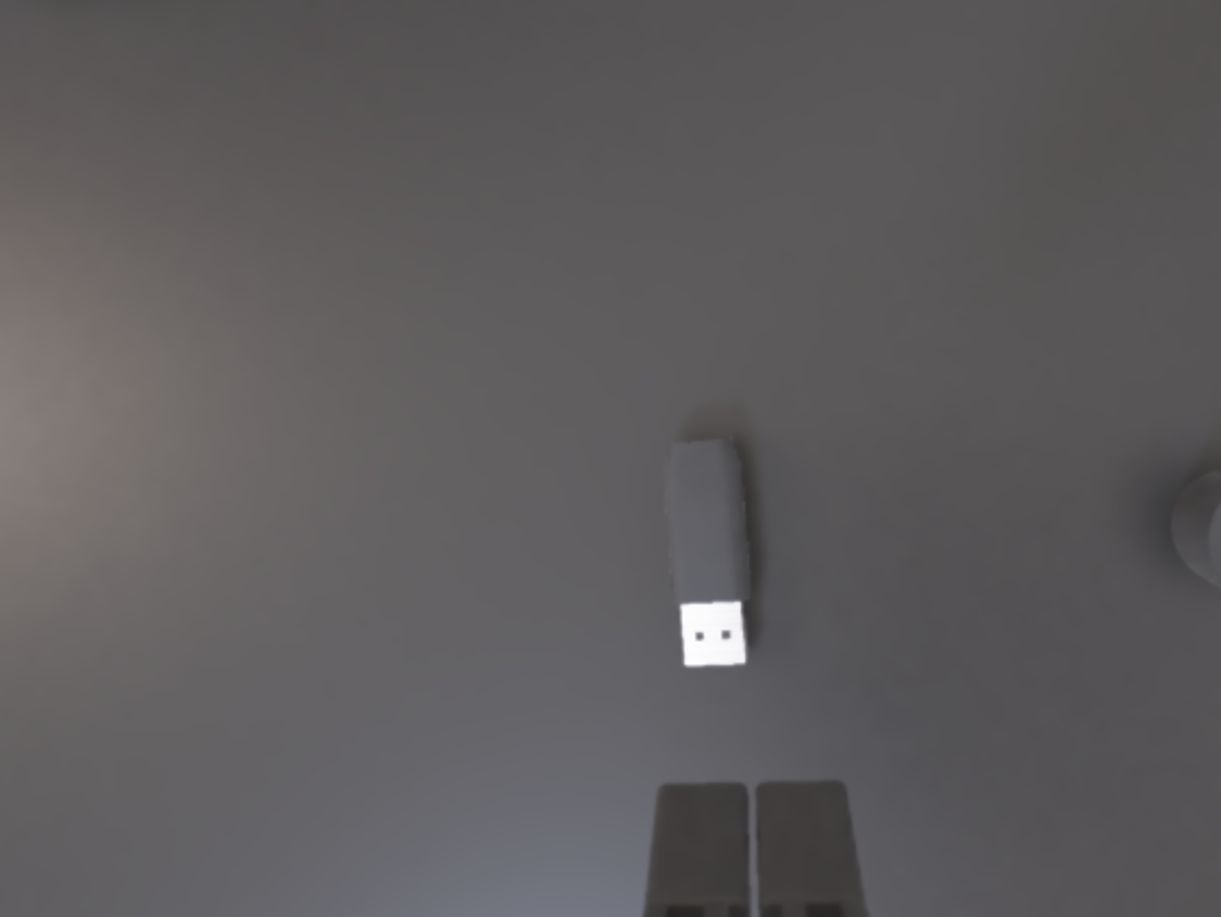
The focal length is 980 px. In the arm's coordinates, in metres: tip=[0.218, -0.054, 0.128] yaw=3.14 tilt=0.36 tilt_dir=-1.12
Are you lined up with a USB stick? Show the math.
USB stick: at (709, 548)
Going straight down, the gripper lands at: (813, 652)
Gap right in the picture: about -0.018 m
Gap up in the picture: about 0.022 m
Picture right, in the arm's axes = (cos(yaw), sin(yaw)) = (cos(3.14), sin(3.14)) = (-1.000, 0.002)
Picture up, in the arm's axes = (-sin(yaw), cos(yaw)) = (-0.002, -1.000)
Move = gap right * picture right + gap up * picture up = -0.018 * (-1.000, 0.002) + 0.022 * (-0.002, -1.000) = (0.018, -0.022) m
New position = tip + move = (0.218, -0.054) + (0.018, -0.022) = (0.236, -0.076) m
Distance to move = sqrt(0.018^2 + (-0.022)^2) = 0.028 m
Lined up (within 0.02 m)? 0.028 >= 0.02, so no
